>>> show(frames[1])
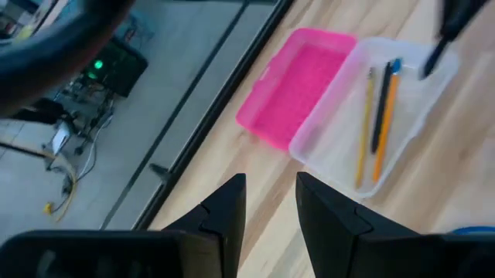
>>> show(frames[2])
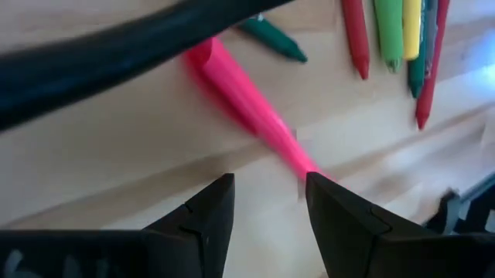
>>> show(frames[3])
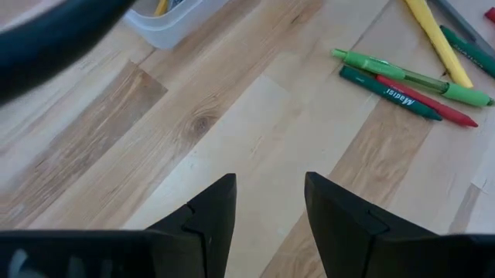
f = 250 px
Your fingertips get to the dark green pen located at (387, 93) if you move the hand 0.100 m to the right, 0.024 m up and 0.104 m forward.
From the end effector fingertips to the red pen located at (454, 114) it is 0.184 m.
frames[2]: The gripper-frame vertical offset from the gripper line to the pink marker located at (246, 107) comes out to 0.034 m up.
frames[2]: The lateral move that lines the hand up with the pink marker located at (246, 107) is 0.011 m to the left.
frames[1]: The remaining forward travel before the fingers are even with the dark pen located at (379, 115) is 0.244 m.
